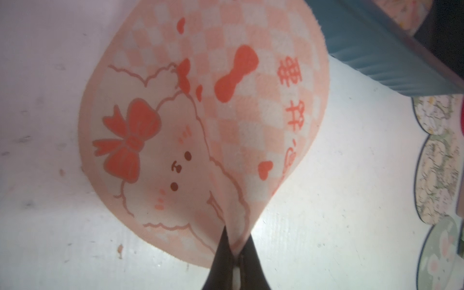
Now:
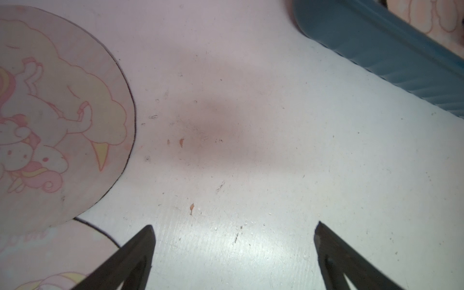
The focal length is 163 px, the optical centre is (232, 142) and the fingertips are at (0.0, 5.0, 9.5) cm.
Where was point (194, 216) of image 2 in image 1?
[126, 258]
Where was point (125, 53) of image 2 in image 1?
out of view
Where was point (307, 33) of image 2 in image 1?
out of view
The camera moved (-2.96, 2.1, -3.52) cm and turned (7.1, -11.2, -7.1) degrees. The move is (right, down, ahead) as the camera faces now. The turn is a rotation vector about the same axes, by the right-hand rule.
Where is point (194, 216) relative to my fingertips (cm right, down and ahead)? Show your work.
Same point in image 1: (126, 258)
Lens distortion: small
Corrected for the turn = (126, 258) rotated by (-7.1, 11.2, 7.1) degrees = (146, 263)
Shift in x = 146 - 194 = -48 px
Pixels from centre = 146 - 232 = -86 px
Depth = (focal length * move right - pixels from centre * move ahead) / shift = (163 * (-2.96) - (-86) * (-3.52)) / (-48) = (-482.48 - 302.72) / (-48) = -785.2 / (-48) = 16.4 cm
Right of the camera ≈ -3.8 cm
Down from the camera ≈ 7.0 cm
From the fingertips = (right, down, depth) - fingertips = (-3.8, 7.0, 16.4) - (0.0, 5.0, 9.5) = (-3.8, 2.0, 6.9) cm
Would the fingertips close on that exact spot? no
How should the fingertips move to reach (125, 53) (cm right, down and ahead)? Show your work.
Same point in image 1: out of view, so can't triangulate
Depth ≈ 15.4 cm
Right of the camera ≈ -10.2 cm
Down from the camera ≈ -7.9 cm
From the fingertips = (right, down, depth) - fingertips = (-10.2, -7.9, 15.4) - (0.0, 5.0, 9.5) = (-10.2, -12.9, 5.9) cm
Would the fingertips close on that exact spot? no
